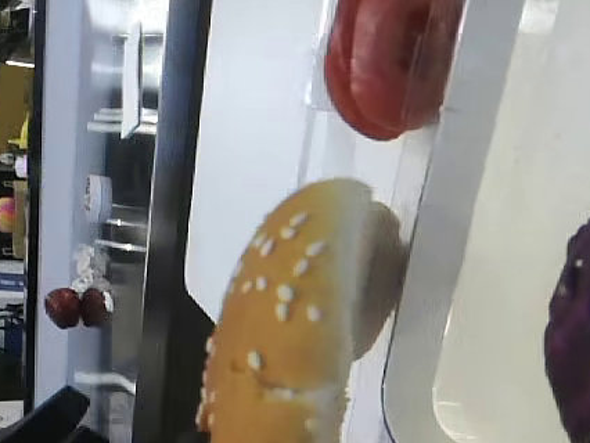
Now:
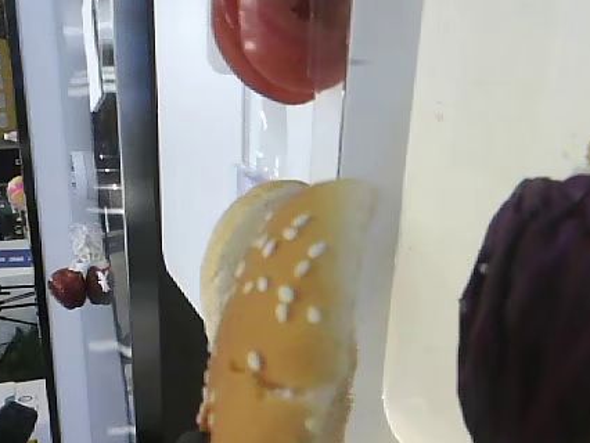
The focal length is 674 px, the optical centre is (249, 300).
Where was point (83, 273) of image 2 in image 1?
[80, 294]
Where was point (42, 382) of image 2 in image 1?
[17, 403]
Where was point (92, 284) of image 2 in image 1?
[89, 305]
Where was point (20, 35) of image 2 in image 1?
[43, 62]
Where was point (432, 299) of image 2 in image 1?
[494, 308]
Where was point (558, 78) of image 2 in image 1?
out of view
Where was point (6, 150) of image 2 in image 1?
out of view
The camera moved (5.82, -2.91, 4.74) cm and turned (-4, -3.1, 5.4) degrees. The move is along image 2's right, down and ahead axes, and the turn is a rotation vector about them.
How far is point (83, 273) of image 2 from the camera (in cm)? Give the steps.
In image 1: (80, 294)
Lens distortion: small
Without the rotation = (80, 294) rotated by (4, 3.1, -5.4) degrees = (116, 261)
Shift in x = 116 - 83 = 33 px
Pixels from centre = 116 - 249 = -133 px
Depth = (focal length * move right - pixels from centre * move ahead) / shift = (674 * 5.82 - (-133) * 4.74) / 33 = (3922.68 - (-630.42)) / 33 = 4553.1 / 33 = 138.0 cm
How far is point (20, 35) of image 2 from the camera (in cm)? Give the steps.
In image 1: (43, 62)
Lens distortion: small
Without the rotation = (43, 62) rotated by (4, 3.1, -5.4) degrees = (54, 31)
Shift in x = 54 - 20 = 34 px
Pixels from centre = 54 - 249 = -195 px
Depth = (focal length * move right - pixels from centre * move ahead) / shift = (674 * 5.82 - (-195) * 4.74) / 34 = (3922.68 - (-924.3)) / 34 = 4846.98 / 34 = 142.6 cm
